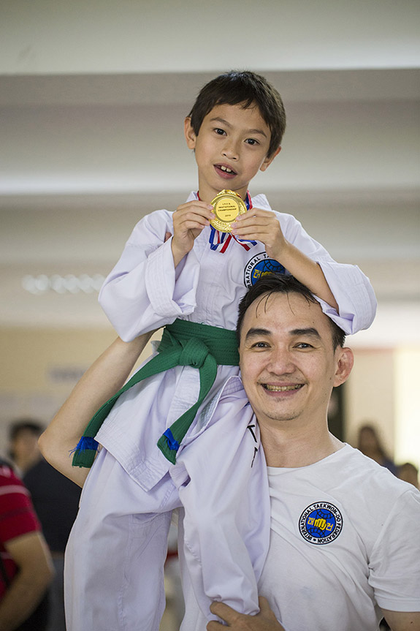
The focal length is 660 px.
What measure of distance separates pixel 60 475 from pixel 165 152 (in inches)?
89.2

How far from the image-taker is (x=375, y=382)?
12383mm

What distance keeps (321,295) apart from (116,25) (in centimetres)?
223

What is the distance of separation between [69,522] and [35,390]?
746 cm

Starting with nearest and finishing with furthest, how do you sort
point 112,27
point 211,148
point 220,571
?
point 220,571
point 211,148
point 112,27

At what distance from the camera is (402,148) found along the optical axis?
4.47 meters

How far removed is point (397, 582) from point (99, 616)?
2.25 feet

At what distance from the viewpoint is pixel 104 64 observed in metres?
3.28

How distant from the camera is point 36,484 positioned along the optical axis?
4219mm

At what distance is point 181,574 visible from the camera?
174cm

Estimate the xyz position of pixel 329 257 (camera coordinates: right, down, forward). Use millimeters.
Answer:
(321, -157, 1760)

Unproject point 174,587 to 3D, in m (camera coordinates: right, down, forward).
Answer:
(-0.29, 2.18, 5.27)

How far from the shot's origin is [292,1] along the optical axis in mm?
3098

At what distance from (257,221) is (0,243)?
5.46 m

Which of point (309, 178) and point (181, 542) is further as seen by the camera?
point (309, 178)

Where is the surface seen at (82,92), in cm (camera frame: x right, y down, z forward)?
(-71, -123, 363)

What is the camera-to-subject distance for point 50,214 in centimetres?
609

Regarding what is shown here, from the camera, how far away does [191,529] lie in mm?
1474

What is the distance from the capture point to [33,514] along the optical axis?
2.41 metres

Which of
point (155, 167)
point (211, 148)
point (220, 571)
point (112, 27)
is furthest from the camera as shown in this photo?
point (155, 167)

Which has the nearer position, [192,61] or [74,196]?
[192,61]

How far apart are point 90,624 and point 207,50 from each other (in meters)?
2.64

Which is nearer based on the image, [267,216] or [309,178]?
[267,216]
